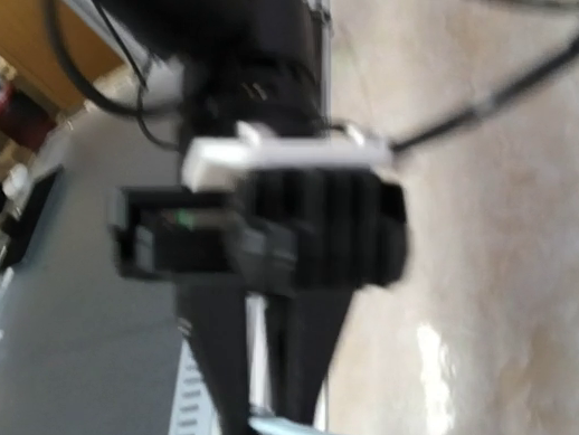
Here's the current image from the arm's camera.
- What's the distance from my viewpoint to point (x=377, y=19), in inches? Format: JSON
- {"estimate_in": 21.4}
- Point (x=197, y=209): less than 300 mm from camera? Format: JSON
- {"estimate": true}
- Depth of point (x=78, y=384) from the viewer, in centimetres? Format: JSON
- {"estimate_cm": 48.1}
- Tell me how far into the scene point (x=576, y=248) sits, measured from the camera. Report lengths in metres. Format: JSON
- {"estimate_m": 0.299}
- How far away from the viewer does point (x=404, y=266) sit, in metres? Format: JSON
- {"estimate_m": 0.110}
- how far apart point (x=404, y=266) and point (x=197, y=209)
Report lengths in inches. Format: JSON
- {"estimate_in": 3.4}
